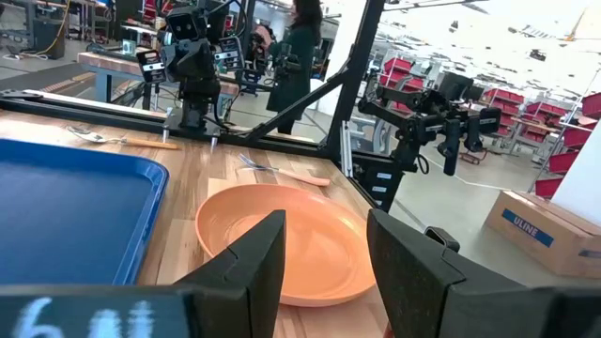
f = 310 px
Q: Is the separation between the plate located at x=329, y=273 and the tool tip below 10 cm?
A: No
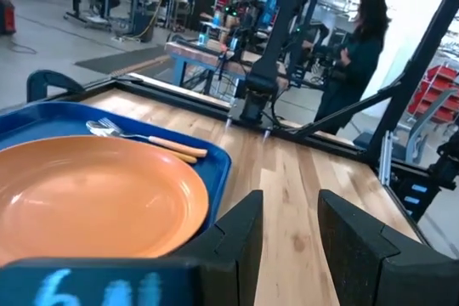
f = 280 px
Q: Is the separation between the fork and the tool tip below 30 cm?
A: No
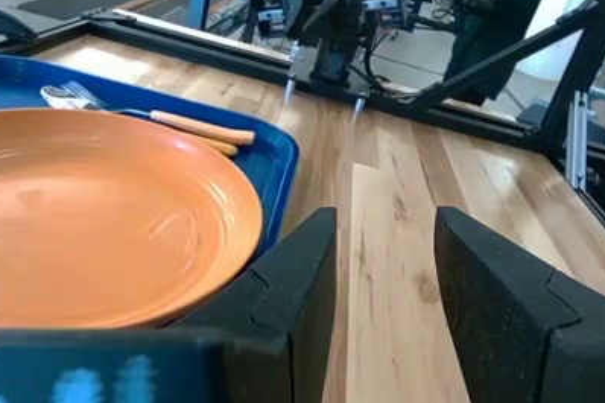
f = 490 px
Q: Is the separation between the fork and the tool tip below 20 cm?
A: No
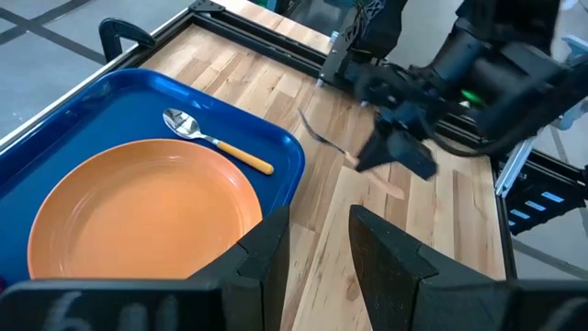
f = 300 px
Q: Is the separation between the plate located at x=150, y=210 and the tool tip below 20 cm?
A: No
